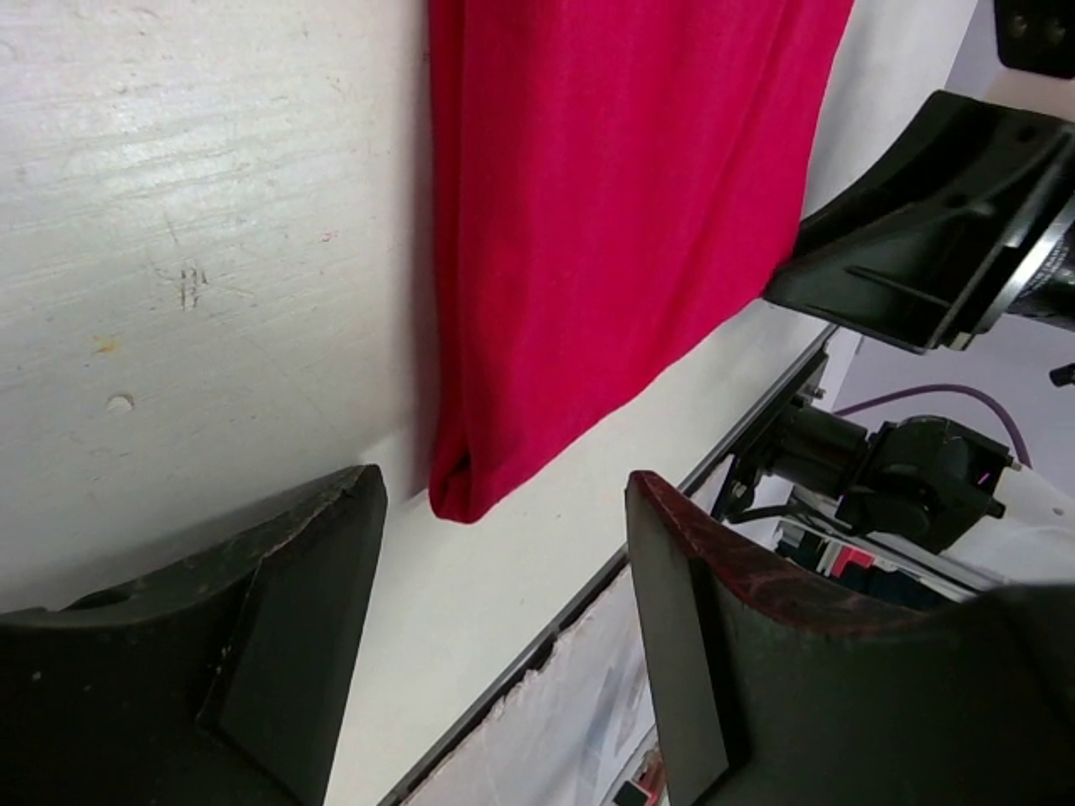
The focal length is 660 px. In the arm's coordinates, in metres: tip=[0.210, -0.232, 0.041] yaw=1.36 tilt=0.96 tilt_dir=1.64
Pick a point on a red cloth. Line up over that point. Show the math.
Red cloth: at (622, 141)
Going straight down, the gripper lands at: (441, 452)
Gap right in the image ≈ 0.065 m
Gap up in the image ≈ 0.058 m
Image right, in the arm's axes = (cos(yaw), sin(yaw)) = (cos(1.36), sin(1.36)) = (0.209, 0.978)
Image up, in the arm's axes = (-sin(yaw), cos(yaw)) = (-0.978, 0.209)
Move = gap right × image right + gap up × image up = 0.065 × (0.209, 0.978) + 0.058 × (-0.978, 0.209) = (-0.043, 0.076) m
Goal = tip + move = (0.210, -0.232) + (-0.043, 0.076) = (0.167, -0.156) m
Distance to move = √((-0.043)² + 0.076²) = 0.087 m
Lined up to begin with (within 0.02 m)? 0.087 ≥ 0.02, so no
